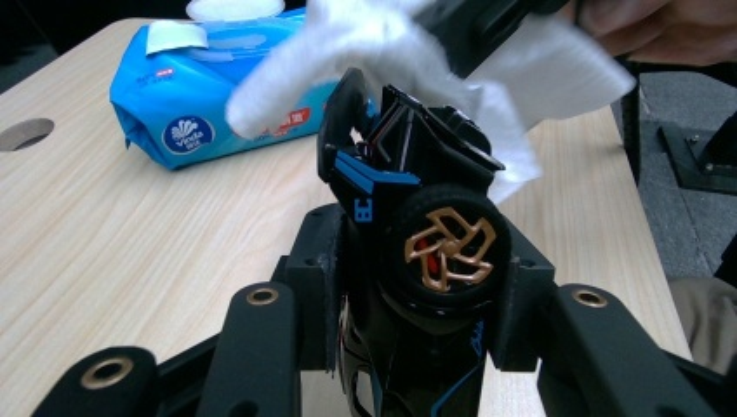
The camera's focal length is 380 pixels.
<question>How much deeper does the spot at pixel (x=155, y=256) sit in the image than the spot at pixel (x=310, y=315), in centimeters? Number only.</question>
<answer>17.0</answer>
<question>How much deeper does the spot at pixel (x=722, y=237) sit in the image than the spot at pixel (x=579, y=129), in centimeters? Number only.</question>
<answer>70.0</answer>
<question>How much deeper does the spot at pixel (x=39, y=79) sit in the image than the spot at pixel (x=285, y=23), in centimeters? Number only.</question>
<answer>11.0</answer>
